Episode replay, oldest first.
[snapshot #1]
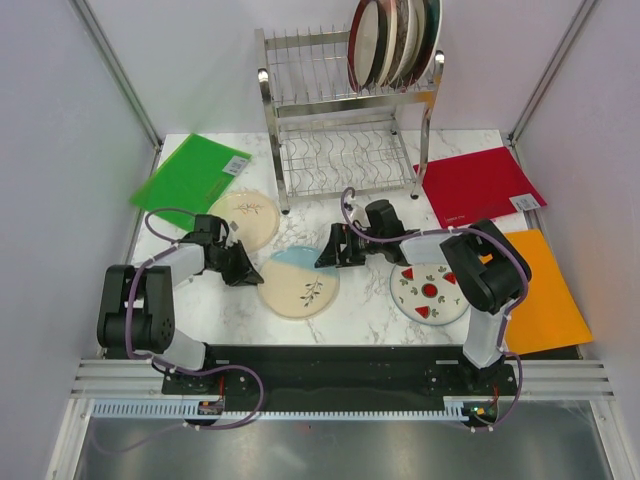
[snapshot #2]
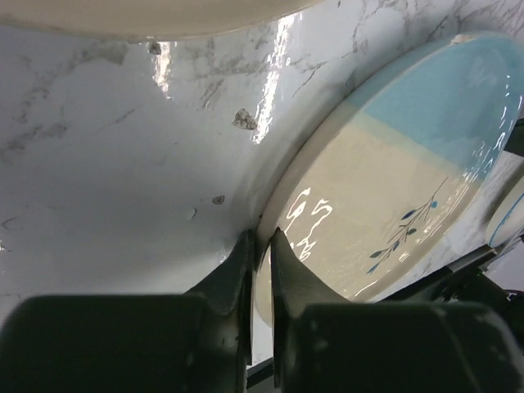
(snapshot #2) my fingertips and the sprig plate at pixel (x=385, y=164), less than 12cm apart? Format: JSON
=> {"estimate": true}
